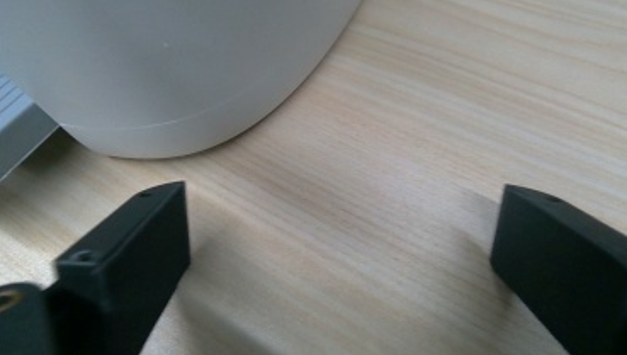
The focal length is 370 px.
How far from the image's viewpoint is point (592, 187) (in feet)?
0.364

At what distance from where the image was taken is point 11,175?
0.110 metres

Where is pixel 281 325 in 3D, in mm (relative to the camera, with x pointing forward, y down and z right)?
(92, 37, -8)

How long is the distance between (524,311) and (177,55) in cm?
10.3

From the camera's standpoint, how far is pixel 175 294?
0.309 feet

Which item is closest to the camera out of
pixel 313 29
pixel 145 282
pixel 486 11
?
pixel 145 282

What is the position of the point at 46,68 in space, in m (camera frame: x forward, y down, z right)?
(0.072, -0.022, -0.054)

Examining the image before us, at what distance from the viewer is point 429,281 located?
0.319ft

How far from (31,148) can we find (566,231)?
0.392ft

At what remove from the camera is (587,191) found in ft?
0.362

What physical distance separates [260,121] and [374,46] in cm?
5.2

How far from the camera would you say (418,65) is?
0.132 m

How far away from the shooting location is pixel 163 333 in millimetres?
90

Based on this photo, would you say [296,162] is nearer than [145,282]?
No

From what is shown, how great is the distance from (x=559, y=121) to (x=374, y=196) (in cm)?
6.9

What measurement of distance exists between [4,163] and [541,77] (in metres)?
0.164

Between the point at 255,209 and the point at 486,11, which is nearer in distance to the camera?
the point at 255,209

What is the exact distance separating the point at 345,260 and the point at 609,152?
91 mm

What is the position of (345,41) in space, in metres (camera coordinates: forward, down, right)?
(0.137, -0.051, 0.012)

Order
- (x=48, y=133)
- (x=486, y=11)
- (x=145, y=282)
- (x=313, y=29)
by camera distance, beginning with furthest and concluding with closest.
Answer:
(x=486, y=11) > (x=313, y=29) > (x=48, y=133) > (x=145, y=282)

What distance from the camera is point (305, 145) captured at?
0.116m

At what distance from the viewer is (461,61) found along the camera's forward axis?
13.4 centimetres

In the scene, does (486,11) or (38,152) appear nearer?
(38,152)
